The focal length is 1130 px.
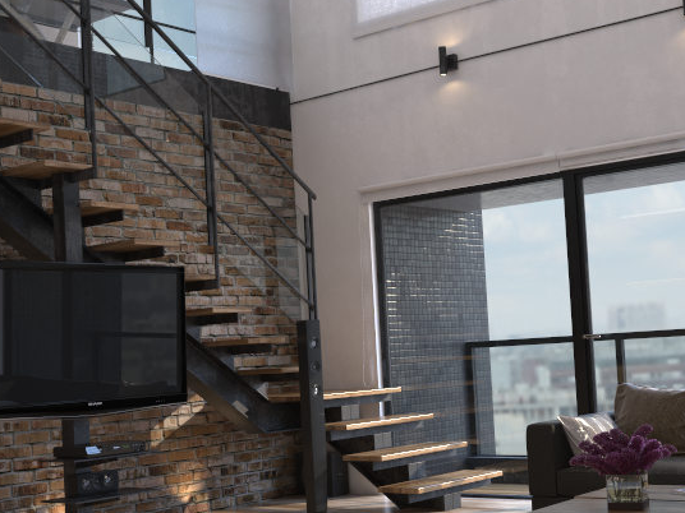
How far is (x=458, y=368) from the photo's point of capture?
7486 mm

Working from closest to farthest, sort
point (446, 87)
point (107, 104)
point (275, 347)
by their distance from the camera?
point (107, 104)
point (446, 87)
point (275, 347)

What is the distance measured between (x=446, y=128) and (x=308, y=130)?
4.10 ft

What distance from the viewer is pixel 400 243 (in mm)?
7844

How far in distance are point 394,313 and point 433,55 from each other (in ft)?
5.84

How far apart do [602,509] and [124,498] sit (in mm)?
3773

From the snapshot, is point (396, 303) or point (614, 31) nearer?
point (614, 31)

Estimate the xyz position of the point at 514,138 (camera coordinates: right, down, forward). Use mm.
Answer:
(1094, -752, 7175)

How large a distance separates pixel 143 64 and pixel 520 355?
291cm

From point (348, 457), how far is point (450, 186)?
1.92m

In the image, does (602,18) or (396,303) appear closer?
(602,18)

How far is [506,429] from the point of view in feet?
23.7

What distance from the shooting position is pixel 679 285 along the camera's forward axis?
6.48 metres

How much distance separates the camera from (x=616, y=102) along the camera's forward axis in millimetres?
6703

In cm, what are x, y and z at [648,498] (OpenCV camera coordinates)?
(113, 90, 410)

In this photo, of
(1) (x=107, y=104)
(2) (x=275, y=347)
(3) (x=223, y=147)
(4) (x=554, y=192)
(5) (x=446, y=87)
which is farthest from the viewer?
(2) (x=275, y=347)

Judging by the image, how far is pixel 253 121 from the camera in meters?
8.19

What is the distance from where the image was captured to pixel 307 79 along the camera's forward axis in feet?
27.5

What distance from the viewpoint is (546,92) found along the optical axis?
703 cm

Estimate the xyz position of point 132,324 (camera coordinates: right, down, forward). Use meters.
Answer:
(-1.09, 0.36, 6.02)

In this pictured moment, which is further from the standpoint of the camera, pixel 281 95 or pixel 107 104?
pixel 281 95

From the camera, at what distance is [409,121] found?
305 inches

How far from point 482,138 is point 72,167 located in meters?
2.71
